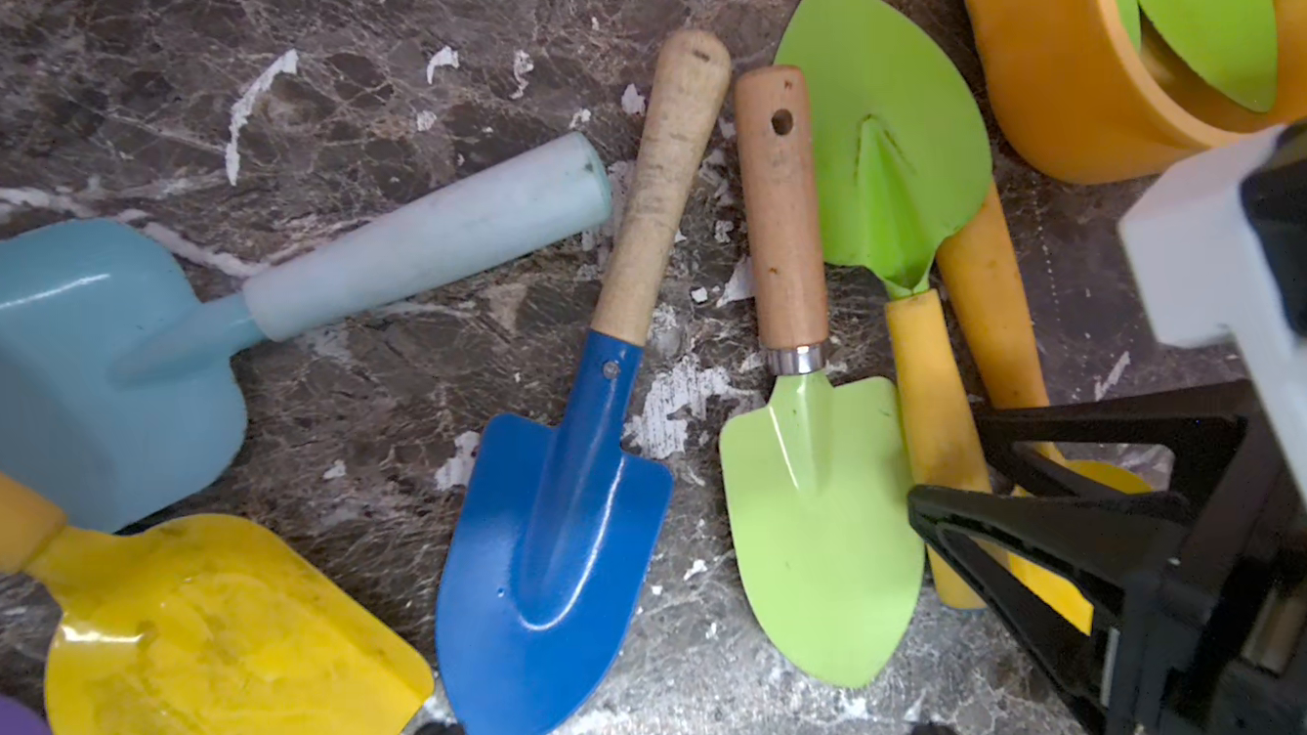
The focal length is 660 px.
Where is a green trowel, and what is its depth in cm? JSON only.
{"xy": [819, 480], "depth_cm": 22.4}
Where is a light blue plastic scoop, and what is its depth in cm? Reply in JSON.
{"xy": [51, 342], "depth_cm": 17.1}
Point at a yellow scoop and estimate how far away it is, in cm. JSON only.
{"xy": [232, 692], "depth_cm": 18.4}
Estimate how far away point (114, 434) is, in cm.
17.5
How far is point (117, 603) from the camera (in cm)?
17.2
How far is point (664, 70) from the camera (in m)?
0.19
